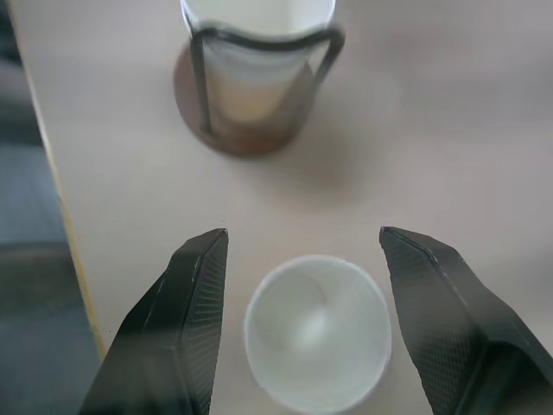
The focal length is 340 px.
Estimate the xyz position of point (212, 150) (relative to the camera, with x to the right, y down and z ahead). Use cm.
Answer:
(-4.4, -4.2, 25.1)

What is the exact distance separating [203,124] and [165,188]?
2.15 inches

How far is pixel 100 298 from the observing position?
23.0cm

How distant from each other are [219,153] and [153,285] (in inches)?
7.50

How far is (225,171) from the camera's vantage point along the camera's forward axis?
25.1 centimetres

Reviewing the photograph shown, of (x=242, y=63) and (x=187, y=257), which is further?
(x=242, y=63)

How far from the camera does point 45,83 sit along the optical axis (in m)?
0.238

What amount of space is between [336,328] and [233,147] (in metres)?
0.145

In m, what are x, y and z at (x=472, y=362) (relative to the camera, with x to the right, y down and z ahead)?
(0.036, 0.028, 0.061)

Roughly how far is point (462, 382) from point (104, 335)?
0.751 feet

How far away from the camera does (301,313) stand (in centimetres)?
23.6

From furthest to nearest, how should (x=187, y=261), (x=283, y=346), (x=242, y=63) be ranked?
(x=283, y=346), (x=242, y=63), (x=187, y=261)

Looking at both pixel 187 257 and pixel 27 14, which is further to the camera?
pixel 27 14

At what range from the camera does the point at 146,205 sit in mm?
240

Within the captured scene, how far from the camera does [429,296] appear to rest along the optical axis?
7.4cm

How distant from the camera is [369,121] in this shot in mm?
273

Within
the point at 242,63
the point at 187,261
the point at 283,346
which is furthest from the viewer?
the point at 283,346

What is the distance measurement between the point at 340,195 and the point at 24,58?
248mm

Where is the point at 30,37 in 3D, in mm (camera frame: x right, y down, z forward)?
(-172, -122, 239)

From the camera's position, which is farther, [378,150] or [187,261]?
[378,150]

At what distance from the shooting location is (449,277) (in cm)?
6.9

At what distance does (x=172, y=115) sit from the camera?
24.8cm

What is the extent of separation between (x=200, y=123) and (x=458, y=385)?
0.225 meters
